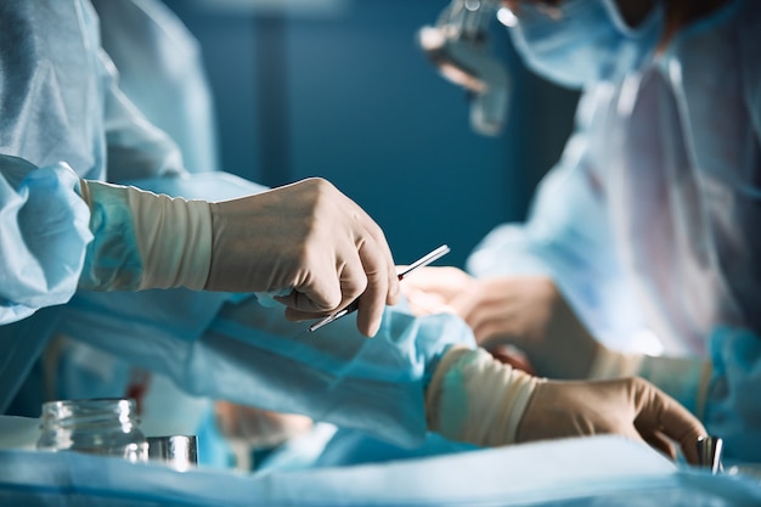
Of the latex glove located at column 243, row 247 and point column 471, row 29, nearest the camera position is the latex glove located at column 243, row 247.
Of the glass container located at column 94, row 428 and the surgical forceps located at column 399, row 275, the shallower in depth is the glass container.
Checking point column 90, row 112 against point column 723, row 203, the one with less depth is point column 90, row 112.
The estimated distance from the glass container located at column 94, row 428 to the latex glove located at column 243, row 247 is 16.6 cm.
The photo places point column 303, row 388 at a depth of 117.2 cm.
